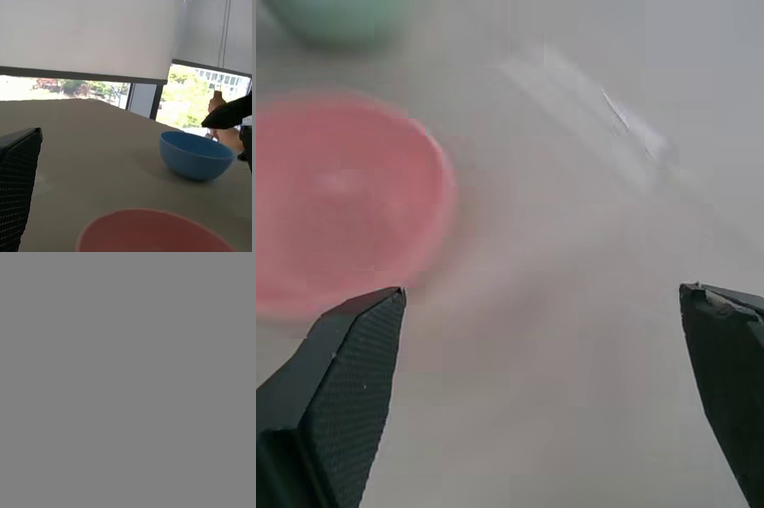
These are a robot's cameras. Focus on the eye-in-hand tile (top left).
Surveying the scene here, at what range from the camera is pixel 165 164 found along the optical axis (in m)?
0.513

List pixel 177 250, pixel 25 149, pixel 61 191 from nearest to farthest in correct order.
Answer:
pixel 25 149 < pixel 177 250 < pixel 61 191

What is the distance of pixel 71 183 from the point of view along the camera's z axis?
419 mm

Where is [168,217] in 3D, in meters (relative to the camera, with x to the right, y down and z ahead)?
(0.041, 0.089, 0.291)

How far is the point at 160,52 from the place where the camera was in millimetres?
1163

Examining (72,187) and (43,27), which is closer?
(72,187)

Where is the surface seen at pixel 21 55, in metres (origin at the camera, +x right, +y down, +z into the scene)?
(-0.302, -0.203, 0.831)

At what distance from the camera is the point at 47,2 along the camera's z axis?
82.3cm

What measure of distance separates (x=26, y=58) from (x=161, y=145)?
1.767 feet

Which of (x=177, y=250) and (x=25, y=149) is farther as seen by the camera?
(x=177, y=250)

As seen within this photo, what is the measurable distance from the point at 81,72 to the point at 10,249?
3.049 ft

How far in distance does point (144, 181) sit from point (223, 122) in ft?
0.610

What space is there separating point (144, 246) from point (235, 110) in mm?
170

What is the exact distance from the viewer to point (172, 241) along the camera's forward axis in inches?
11.35

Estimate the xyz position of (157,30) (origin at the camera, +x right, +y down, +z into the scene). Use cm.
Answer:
(12.0, -36.3, 111.5)

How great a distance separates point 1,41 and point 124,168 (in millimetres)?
534

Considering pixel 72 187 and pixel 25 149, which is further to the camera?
pixel 72 187

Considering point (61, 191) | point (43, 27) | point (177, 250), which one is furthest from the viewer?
point (43, 27)

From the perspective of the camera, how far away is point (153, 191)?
0.445m

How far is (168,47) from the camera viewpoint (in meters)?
1.180

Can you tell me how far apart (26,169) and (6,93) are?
100.8 cm

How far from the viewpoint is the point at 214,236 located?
270mm

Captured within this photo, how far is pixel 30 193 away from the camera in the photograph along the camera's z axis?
9.3 cm
